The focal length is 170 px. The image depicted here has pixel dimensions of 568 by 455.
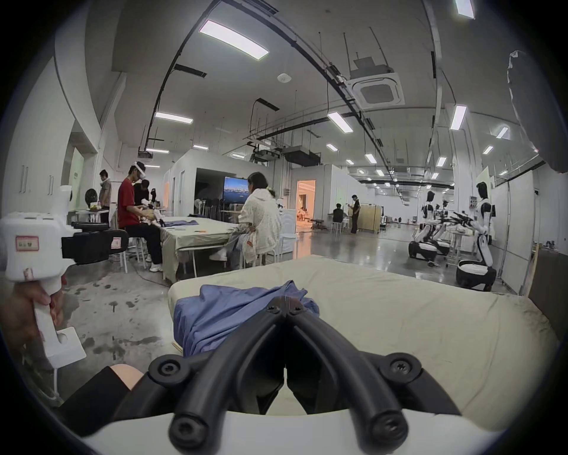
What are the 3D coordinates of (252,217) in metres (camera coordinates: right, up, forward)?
(-0.278, 0.090, 1.464)

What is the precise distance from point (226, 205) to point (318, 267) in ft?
15.604

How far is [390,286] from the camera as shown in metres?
0.800

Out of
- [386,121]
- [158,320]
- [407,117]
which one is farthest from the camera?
[386,121]

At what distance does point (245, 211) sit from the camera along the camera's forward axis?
145.8 centimetres

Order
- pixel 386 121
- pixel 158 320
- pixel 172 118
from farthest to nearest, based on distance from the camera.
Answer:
pixel 386 121 → pixel 172 118 → pixel 158 320

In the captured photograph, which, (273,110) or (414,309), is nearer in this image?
(414,309)

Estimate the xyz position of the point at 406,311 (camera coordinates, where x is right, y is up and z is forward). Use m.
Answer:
(0.515, -0.352, 0.526)

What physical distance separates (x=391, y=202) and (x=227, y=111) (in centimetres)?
894.6

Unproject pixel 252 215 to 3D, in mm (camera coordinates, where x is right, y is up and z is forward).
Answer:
(-278, 105, 1461)

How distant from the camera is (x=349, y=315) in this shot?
21.53 inches

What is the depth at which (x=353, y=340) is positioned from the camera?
0.405 m

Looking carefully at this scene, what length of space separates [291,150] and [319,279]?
687.6cm

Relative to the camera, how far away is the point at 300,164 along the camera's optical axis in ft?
25.903

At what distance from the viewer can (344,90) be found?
3262 millimetres

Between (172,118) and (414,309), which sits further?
(172,118)

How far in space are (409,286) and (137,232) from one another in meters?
2.654

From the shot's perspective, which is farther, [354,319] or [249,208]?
[249,208]

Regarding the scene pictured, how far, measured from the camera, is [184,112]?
18.086 feet

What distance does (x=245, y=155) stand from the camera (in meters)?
8.035

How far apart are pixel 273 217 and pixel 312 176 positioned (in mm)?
6855

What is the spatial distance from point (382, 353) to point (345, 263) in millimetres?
917

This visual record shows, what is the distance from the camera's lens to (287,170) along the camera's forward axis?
323.84 inches
